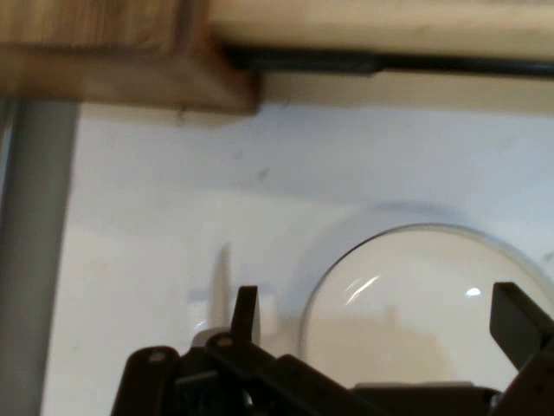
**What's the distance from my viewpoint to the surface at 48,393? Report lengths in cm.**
Around 46.4 cm.

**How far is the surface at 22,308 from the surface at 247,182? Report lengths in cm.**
Around 24.0 cm.

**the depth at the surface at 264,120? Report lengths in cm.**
Around 45.0 cm.

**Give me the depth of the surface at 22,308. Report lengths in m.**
Around 0.484 m.

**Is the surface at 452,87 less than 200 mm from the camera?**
No.

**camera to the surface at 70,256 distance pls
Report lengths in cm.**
Around 47.8 cm.

